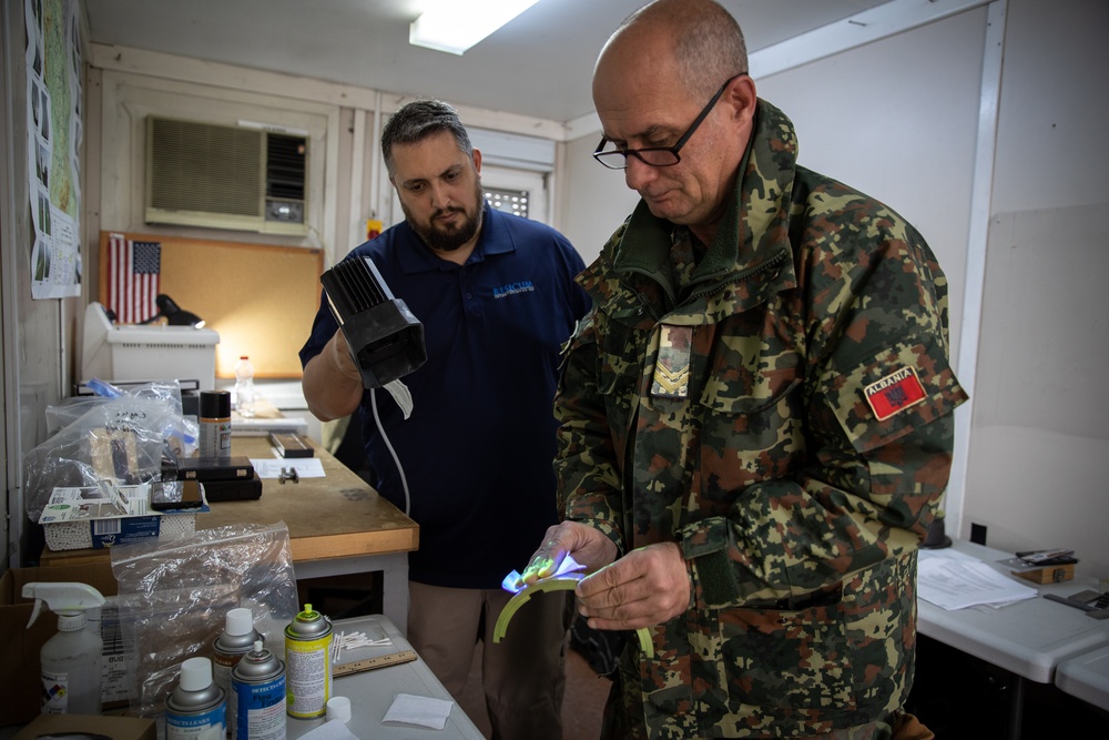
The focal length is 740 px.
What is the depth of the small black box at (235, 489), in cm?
177.4
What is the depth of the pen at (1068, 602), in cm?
191.7
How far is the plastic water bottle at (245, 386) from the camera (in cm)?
372.5
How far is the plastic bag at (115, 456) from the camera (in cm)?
168.8
